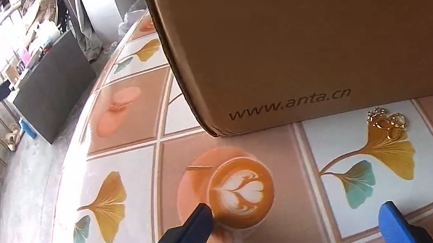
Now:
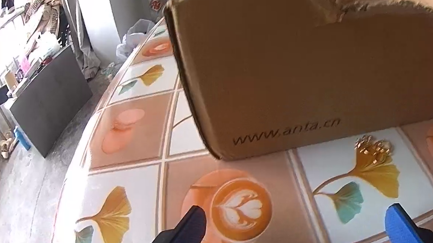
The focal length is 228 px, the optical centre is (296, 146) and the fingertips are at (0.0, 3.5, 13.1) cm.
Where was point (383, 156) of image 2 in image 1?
[398, 131]
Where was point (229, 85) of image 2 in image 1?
[219, 53]
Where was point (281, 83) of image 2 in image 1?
[280, 48]
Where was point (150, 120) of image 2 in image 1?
[146, 98]
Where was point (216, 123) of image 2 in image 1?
[208, 97]
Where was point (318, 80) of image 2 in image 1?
[324, 45]
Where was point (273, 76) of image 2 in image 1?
[270, 40]
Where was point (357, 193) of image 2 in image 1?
[368, 173]
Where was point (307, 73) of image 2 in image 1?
[311, 36]
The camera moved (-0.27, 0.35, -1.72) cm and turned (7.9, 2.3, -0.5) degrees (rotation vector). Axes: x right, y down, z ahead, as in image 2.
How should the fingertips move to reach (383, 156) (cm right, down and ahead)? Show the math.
Match in image 1: (398, 131)
Lens distortion: small
Corrected for the turn = (398, 131) rotated by (-7.9, -2.3, 0.5) degrees = (387, 163)
Disparity in y = 163 - 156 = 7 px, too small to triangulate
Depth by eye ≈ 17.1 cm
Right of the camera ≈ 6.9 cm
Down from the camera ≈ 0.8 cm
Offset = (right, down, depth) - fingertips = (6.9, 0.8, 17.1) - (0.0, 3.5, 13.1) = (6.9, -2.7, 4.0) cm
Is that point where the fingertips would close? no
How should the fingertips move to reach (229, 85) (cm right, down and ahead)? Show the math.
Match in image 1: (219, 53)
Lens distortion: too large to triangulate
Depth by eye ≈ 11.4 cm
Right of the camera ≈ -3.5 cm
Down from the camera ≈ -3.2 cm
Offset = (right, down, depth) - fingertips = (-3.5, -3.2, 11.4) - (0.0, 3.5, 13.1) = (-3.5, -6.7, -1.7) cm
Is that point where the fingertips would close? no
